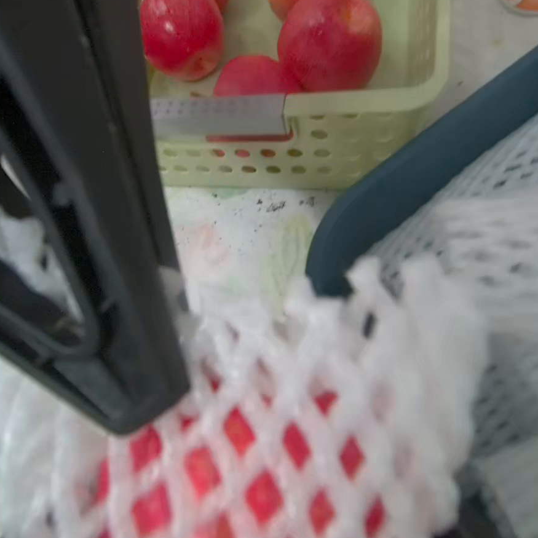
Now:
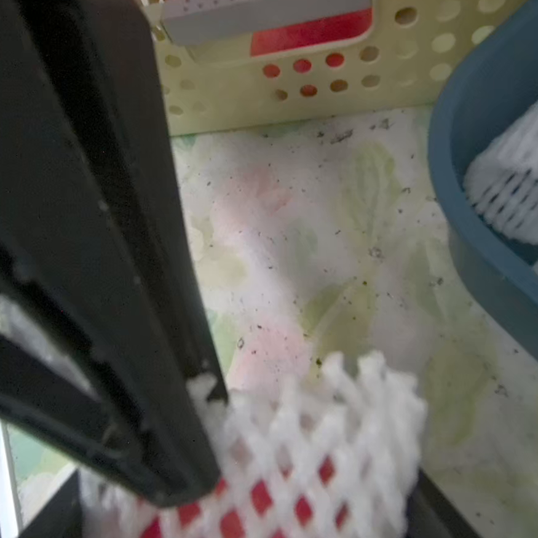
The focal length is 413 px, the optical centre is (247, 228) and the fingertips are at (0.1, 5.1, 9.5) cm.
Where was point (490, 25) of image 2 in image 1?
[383, 151]
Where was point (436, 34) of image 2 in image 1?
[345, 148]
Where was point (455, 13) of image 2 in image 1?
[357, 138]
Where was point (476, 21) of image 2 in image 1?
[373, 145]
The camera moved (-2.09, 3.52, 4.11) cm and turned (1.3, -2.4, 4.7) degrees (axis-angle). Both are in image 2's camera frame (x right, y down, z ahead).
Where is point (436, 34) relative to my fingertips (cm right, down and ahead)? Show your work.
In image 1: (345, 148)
Lens distortion: small
Without the rotation = (345, 148) rotated by (-1.3, 2.4, -4.7) degrees = (356, 148)
Disparity in y = 148 - 34 = 114 px
Pixels from centre = 148 - 228 = -80 px
Depth = (focal length * move down - pixels from centre * move ahead) / disparity = (413 * 3.52 - (-80) * 4.11) / 114 = (1453.76 - (-328.8)) / 114 = 1782.56 / 114 = 15.6 cm
Right of the camera: about 7.2 cm
Down from the camera: about -6.9 cm
Offset = (right, down, depth) - fingertips = (7.2, -6.9, 15.6) - (0.1, 5.1, 9.5) = (7.1, -12.0, 6.1) cm
Is that point where the fingertips would close? no
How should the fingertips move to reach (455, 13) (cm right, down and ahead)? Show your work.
In image 1: (357, 138)
Lens distortion: small
Without the rotation = (357, 138) rotated by (-1.3, 2.4, -4.7) degrees = (368, 137)
Disparity in y = 137 - 13 = 124 px
Pixels from centre = 137 - 228 = -91 px
Depth = (focal length * move down - pixels from centre * move ahead) / disparity = (413 * 3.52 - (-91) * 4.11) / 124 = (1453.76 - (-374.01)) / 124 = 1827.77 / 124 = 14.7 cm
Right of the camera: about 7.4 cm
Down from the camera: about -7.2 cm
Offset = (right, down, depth) - fingertips = (7.4, -7.2, 14.7) - (0.1, 5.1, 9.5) = (7.3, -12.3, 5.2) cm
Is that point where the fingertips would close? no
